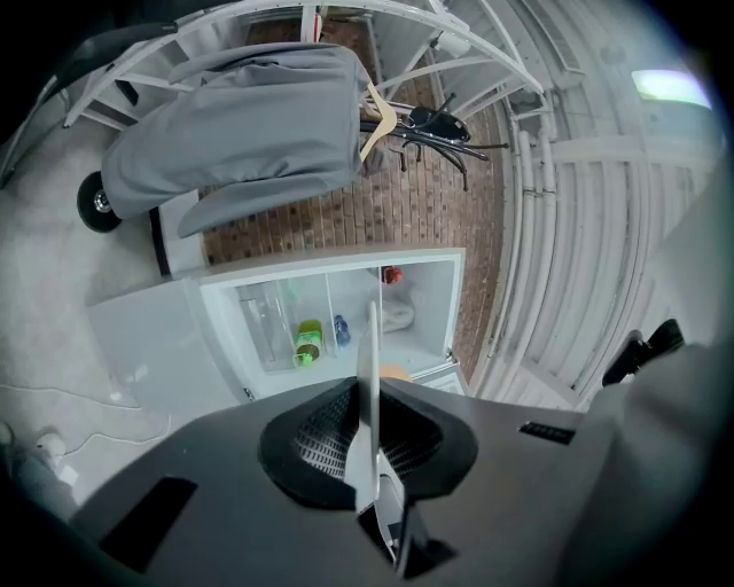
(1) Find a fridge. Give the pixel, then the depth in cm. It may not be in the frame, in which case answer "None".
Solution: <265, 334>, 58 cm
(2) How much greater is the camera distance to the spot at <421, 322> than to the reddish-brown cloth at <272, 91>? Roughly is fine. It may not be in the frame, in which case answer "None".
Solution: None
